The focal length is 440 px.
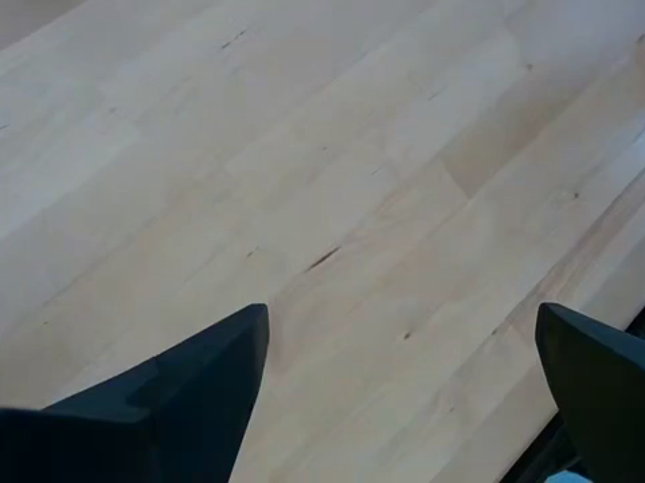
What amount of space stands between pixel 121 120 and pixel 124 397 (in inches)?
11.18

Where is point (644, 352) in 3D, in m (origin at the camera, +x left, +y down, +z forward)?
(-0.056, 0.019, 0.071)

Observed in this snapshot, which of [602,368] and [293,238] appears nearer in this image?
[602,368]

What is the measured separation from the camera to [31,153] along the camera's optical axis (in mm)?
294

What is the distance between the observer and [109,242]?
29.9 centimetres

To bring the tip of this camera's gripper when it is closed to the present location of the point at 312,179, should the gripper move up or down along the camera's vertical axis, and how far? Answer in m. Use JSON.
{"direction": "up", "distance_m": 0.067}

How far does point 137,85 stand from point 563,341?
12.21 inches

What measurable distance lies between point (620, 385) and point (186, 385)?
0.239 feet

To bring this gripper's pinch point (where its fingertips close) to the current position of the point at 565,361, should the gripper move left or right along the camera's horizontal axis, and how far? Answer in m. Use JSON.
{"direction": "right", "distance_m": 0.032}

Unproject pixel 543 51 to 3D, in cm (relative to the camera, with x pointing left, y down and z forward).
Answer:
(-19.6, -16.9, 37.1)

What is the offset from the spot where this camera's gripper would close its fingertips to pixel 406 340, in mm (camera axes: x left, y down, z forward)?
(-46, 56, 224)

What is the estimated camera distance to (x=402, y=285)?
0.334 meters

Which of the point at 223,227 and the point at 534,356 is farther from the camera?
the point at 534,356

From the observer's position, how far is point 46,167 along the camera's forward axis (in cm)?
29.5

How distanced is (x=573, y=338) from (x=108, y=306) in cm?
28.7

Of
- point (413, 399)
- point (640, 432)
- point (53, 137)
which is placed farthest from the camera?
point (413, 399)

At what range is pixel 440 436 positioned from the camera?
333 mm

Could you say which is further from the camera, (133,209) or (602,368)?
(133,209)

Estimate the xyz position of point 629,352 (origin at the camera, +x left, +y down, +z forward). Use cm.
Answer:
(-5.4, 1.9, 7.2)

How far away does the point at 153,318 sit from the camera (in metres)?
0.301

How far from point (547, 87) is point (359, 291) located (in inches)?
9.75

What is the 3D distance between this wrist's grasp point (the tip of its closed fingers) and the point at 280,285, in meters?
0.215

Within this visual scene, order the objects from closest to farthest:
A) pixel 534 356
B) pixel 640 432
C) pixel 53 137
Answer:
pixel 640 432 < pixel 53 137 < pixel 534 356

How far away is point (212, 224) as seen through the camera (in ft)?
1.021

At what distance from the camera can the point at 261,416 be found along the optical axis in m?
0.309

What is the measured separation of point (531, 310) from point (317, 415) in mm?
196

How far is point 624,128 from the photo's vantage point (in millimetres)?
383
